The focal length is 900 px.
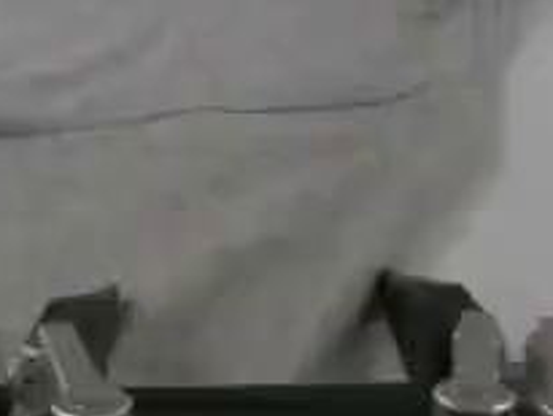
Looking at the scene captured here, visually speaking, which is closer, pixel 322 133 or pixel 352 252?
pixel 352 252

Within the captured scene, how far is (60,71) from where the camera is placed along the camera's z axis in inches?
13.12

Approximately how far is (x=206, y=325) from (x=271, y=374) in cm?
2.4

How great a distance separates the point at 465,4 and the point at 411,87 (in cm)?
5.8

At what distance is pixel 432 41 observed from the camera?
325 mm

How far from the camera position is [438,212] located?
0.862ft

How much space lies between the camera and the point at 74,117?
0.31 meters

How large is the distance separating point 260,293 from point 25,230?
77 mm

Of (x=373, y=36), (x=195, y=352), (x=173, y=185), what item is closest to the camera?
(x=195, y=352)

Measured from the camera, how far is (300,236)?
259 millimetres

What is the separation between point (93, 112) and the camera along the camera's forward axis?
0.31 metres

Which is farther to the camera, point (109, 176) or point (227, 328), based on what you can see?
point (109, 176)

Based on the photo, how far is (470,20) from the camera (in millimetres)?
333

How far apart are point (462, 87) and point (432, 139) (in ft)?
0.10

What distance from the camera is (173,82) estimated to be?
32.0 cm

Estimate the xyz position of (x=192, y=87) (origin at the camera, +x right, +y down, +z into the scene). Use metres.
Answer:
(-0.030, -0.043, 0.318)

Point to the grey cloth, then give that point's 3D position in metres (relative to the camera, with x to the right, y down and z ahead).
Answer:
[173, 190], at (-0.032, -0.006, 0.277)

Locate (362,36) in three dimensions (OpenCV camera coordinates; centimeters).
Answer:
(3.2, -6.4, 33.1)
